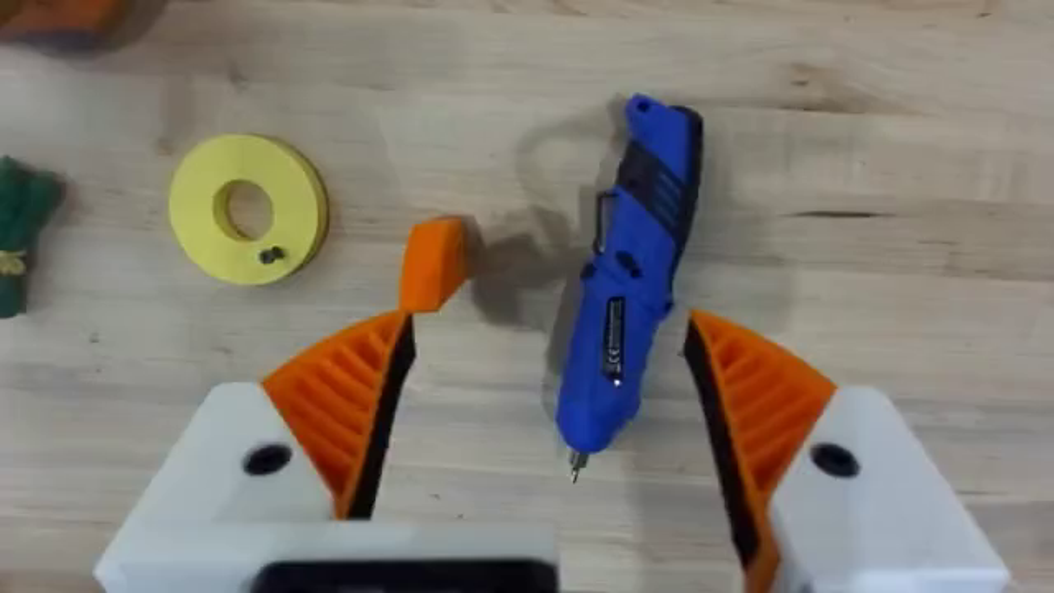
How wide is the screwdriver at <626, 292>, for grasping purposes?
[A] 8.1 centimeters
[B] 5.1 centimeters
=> [B]
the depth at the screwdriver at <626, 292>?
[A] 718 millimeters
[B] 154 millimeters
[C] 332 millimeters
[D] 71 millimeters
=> [C]
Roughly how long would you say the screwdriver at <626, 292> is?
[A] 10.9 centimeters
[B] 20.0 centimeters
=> [B]
